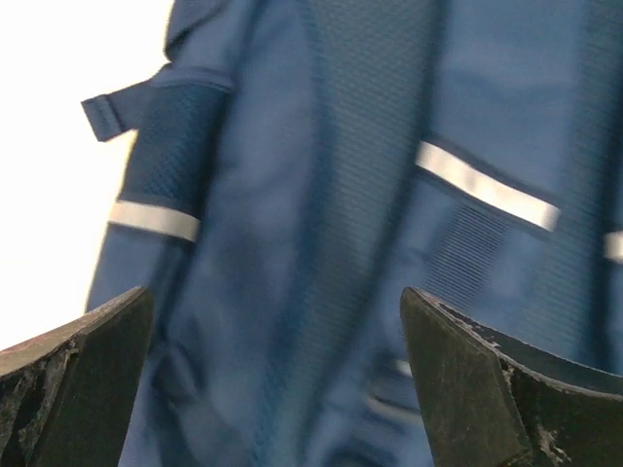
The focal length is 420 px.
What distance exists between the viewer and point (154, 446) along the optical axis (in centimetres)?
18.2

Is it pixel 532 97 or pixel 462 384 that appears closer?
pixel 462 384

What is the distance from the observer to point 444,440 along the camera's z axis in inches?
4.32

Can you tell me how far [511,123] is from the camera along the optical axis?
185 mm

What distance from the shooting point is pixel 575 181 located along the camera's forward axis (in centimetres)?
18.0

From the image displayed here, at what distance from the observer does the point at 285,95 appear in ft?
0.61

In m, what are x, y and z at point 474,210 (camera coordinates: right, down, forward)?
(0.069, -0.010, 0.182)

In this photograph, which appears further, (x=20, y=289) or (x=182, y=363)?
(x=20, y=289)

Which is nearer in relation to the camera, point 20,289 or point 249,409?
point 249,409

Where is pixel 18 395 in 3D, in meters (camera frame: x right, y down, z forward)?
(-0.050, 0.028, 0.069)

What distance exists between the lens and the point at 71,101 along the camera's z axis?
9.46 inches

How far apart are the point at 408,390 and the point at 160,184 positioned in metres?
0.14

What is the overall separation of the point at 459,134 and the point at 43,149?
0.23 meters

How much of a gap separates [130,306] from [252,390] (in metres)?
0.08

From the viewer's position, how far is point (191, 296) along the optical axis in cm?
18.6

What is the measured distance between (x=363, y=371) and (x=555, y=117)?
13.5 centimetres

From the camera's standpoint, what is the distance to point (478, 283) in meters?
0.18

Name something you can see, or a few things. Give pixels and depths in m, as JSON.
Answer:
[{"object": "student bag", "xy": [342, 195], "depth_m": 0.182}]
